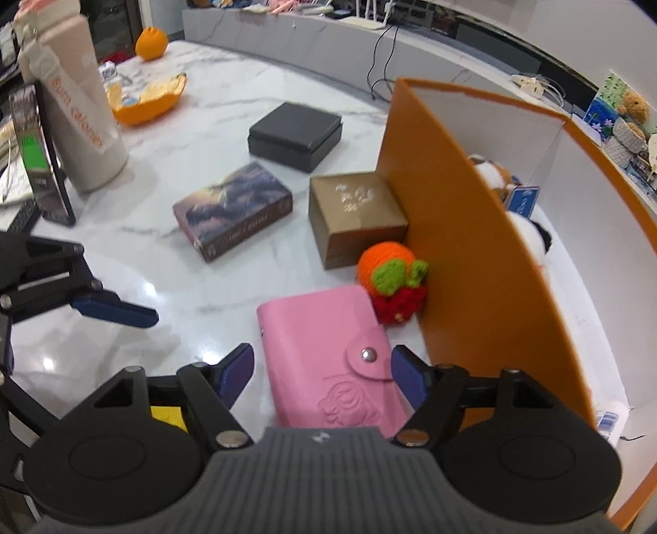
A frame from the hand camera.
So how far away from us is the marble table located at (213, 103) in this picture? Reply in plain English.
Somewhere near 363mm.

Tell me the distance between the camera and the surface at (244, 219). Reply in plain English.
Estimated at 223mm.

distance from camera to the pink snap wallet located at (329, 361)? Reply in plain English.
I'd estimate 174mm.

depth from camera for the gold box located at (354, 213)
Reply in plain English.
Approximately 203mm.

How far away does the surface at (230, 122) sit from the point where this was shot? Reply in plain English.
Depth: 333mm.

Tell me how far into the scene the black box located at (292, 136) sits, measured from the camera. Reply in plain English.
Its depth is about 266mm.

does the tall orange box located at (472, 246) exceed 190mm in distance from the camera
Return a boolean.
false

